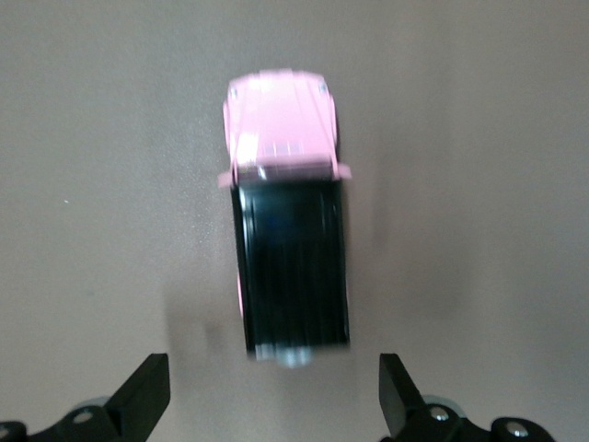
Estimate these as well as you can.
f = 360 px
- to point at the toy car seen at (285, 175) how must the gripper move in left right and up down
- right by 0.5 cm, then up by 8.4 cm
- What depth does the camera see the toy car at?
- about 15.7 cm
